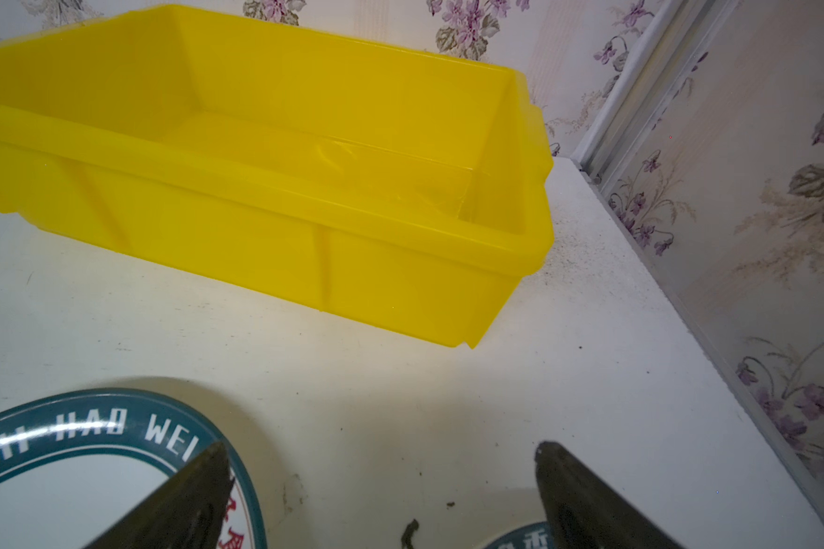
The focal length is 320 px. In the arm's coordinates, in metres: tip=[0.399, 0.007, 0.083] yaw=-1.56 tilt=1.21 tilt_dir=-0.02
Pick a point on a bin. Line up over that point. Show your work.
Bin: at (266, 243)
Spot straight below the gripper: (363, 506)
Offset right in the image ~ -0.061 m
Offset up in the image ~ 0.107 m
Image right, in the arm's axes = (cos(yaw), sin(yaw)) = (cos(-1.56), sin(-1.56)) = (0.011, -1.000)
Image up, in the arm's axes = (-sin(yaw), cos(yaw)) = (1.000, 0.011)
Move = offset right * image right + offset up * image up = -0.061 * (0.011, -1.000) + 0.107 * (1.000, 0.011) = (0.106, 0.062) m
Target = tip + move = (0.399, 0.007) + (0.106, 0.062) = (0.505, 0.069) m
Distance to move = sqrt(0.106**2 + 0.062**2) = 0.123 m
Lined up before the move (within 0.02 m)? 0.123 >= 0.02, so no
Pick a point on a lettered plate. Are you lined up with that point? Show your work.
Lettered plate: at (71, 437)
Spot straight below the gripper: (363, 506)
Offset right in the image ~ -0.140 m
Offset up in the image ~ 0.023 m
Image right, in the arm's axes = (cos(yaw), sin(yaw)) = (cos(-1.56), sin(-1.56)) = (0.011, -1.000)
Image up, in the arm's axes = (-sin(yaw), cos(yaw)) = (1.000, 0.011)
Move = offset right * image right + offset up * image up = -0.140 * (0.011, -1.000) + 0.023 * (1.000, 0.011) = (0.021, 0.140) m
Target = tip + move = (0.399, 0.007) + (0.021, 0.140) = (0.420, 0.147) m
Distance to move = sqrt(0.021**2 + 0.140**2) = 0.142 m
Lined up (within 0.02 m)? 0.142 >= 0.02, so no
